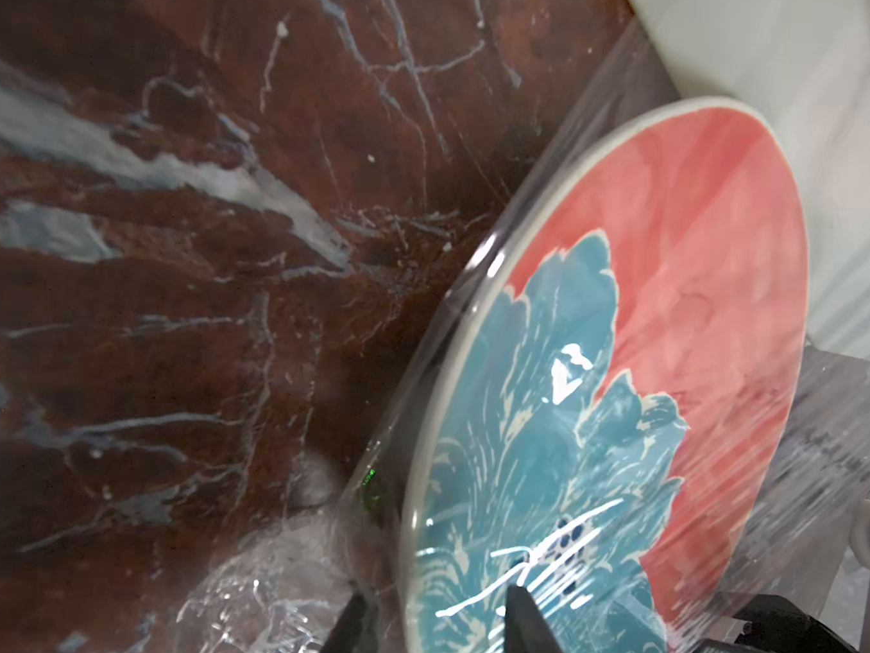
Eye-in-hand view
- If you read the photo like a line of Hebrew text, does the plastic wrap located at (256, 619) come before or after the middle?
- after
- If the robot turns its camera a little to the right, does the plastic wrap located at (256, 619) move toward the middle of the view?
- no
